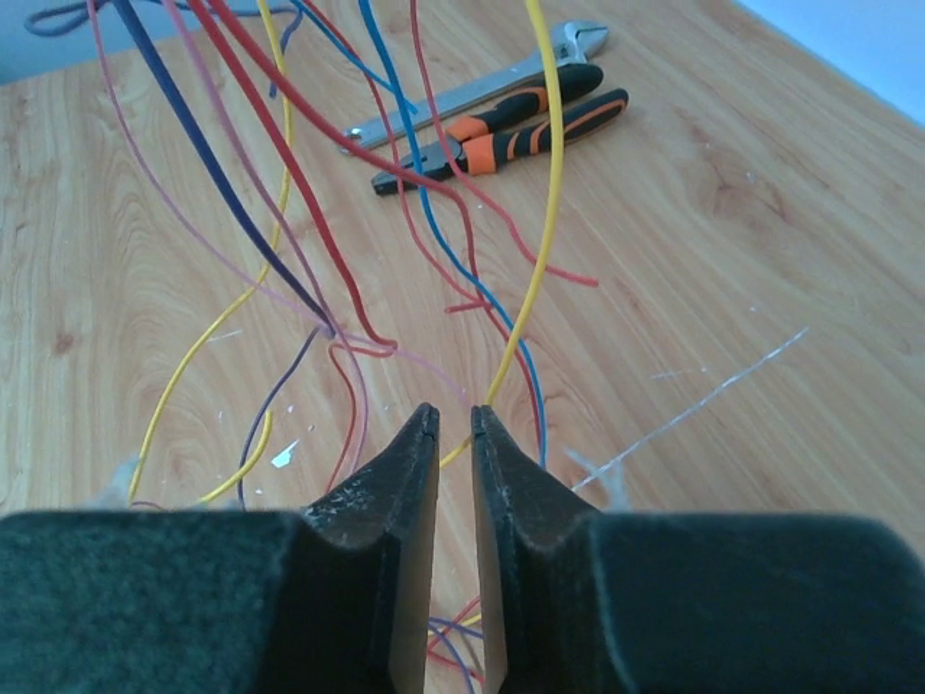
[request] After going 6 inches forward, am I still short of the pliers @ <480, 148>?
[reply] yes
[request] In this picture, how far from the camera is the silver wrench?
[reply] approximately 18.2 inches
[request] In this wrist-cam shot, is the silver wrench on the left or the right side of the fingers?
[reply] right
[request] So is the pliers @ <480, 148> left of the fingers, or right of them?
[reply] right
